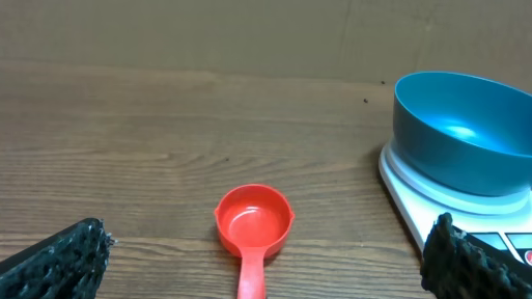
In standard image coordinates, is the x value of the white scale at 511,221 greater than half the image width?
yes
Would the blue bowl at 483,137 be cut away before the middle if you cropped the photo bit by bit from its right side?
yes
